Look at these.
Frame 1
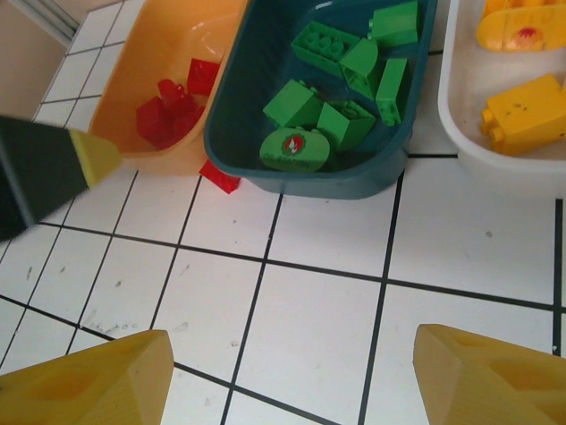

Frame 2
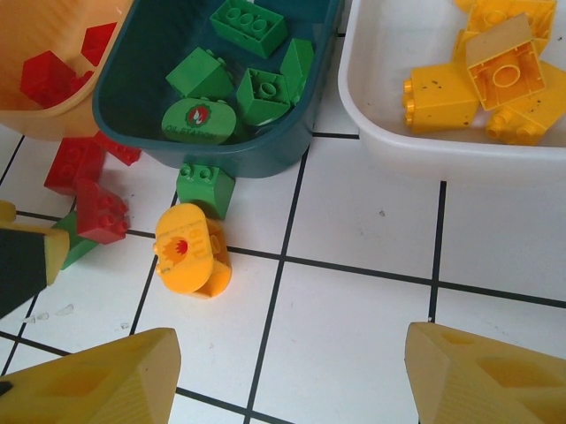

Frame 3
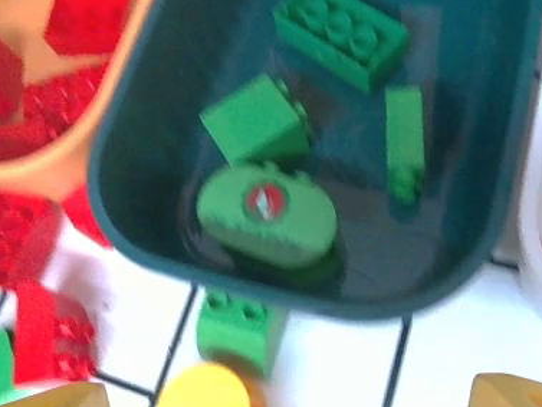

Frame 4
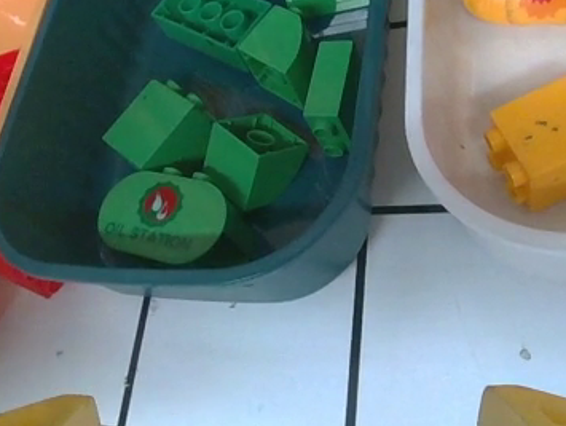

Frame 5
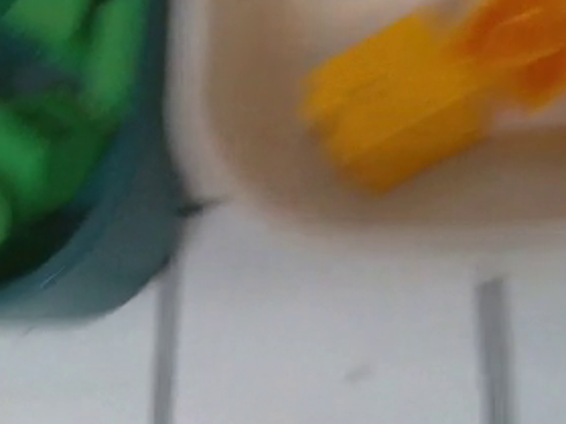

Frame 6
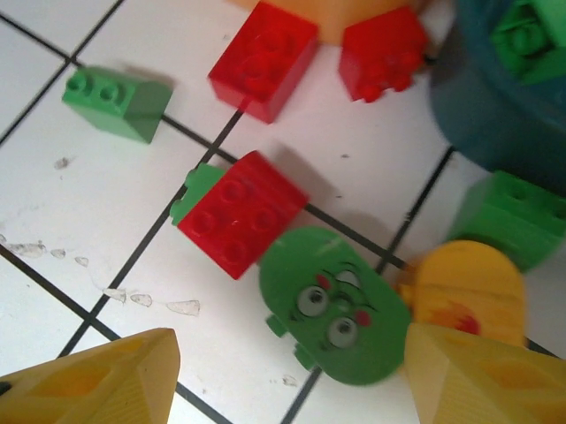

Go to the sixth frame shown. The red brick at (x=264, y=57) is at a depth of 161 millimetres.
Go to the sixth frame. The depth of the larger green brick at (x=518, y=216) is 132 millimetres.
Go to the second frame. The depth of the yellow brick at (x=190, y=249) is 229 millimetres.
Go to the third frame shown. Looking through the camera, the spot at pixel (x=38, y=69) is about 345 millimetres away.
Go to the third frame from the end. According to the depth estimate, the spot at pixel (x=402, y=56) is 298 millimetres from the camera.
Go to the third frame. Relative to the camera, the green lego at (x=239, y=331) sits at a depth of 232 millimetres.
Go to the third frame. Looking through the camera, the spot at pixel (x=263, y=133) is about 260 millimetres away.
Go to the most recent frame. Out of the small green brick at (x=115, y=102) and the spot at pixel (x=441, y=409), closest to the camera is the spot at pixel (x=441, y=409).
